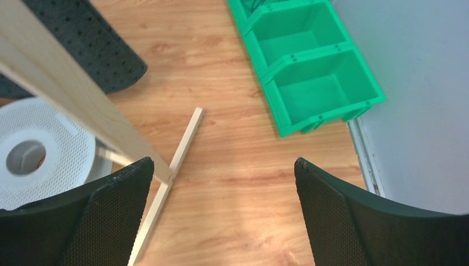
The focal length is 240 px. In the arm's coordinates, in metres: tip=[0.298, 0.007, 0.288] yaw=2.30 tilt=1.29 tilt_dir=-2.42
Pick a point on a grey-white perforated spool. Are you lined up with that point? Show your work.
Grey-white perforated spool: pixel (36, 129)
Going straight down, the gripper lands at: (223, 209)
Error right in the image ≈ -0.291 m
Error up in the image ≈ 0.106 m
Image right, in the arm's axes = (cos(yaw), sin(yaw)) = (cos(2.30), sin(2.30)) = (-0.666, 0.746)
Image up, in the arm's axes = (-sin(yaw), cos(yaw)) = (-0.746, -0.666)
Move = error right * image right + error up * image up = -0.291 * (-0.666, 0.746) + 0.106 * (-0.746, -0.666) = (0.115, -0.288) m
Goal = tip + move = (0.298, 0.007) + (0.115, -0.288) = (0.413, -0.281) m
Distance to move = sqrt(0.115^2 + (-0.288)^2) = 0.310 m
Lined up (within 0.02 m)? 0.310 >= 0.02, so no
